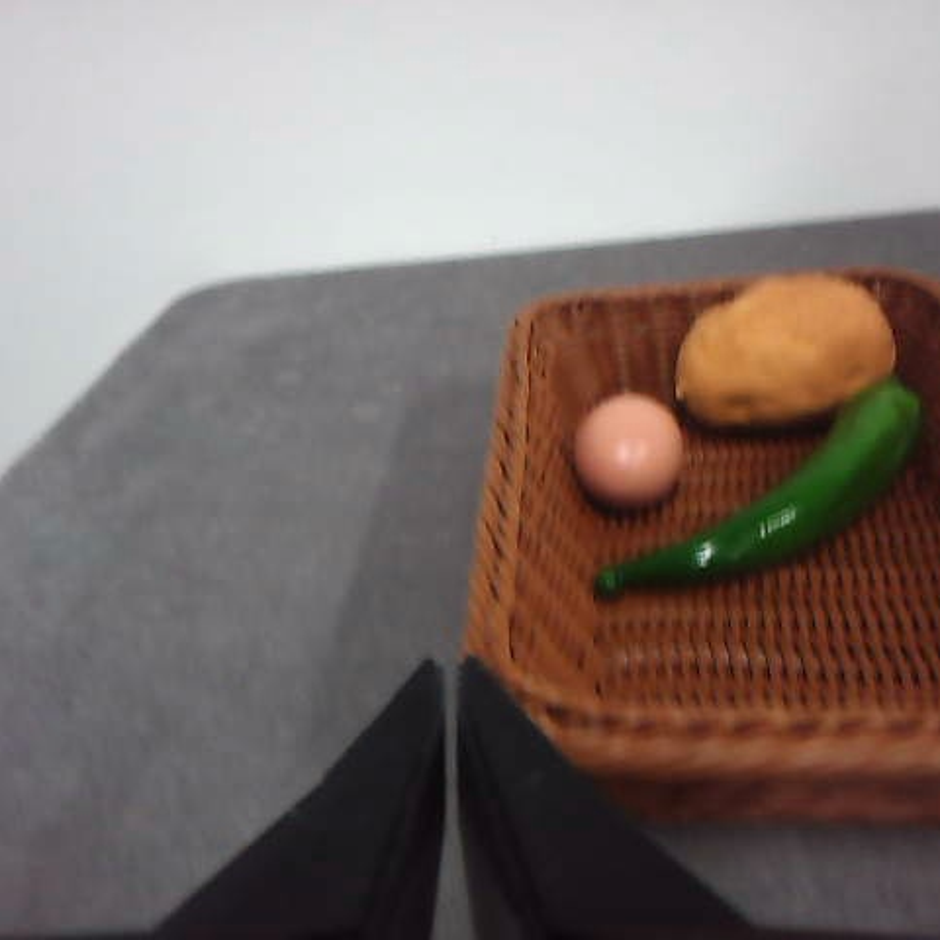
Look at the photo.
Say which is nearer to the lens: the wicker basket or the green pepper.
The closer one is the wicker basket.
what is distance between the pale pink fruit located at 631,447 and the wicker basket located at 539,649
About 4.5 inches.
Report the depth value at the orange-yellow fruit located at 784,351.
14.2 inches or so.
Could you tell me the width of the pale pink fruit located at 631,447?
About 1.7 inches across.
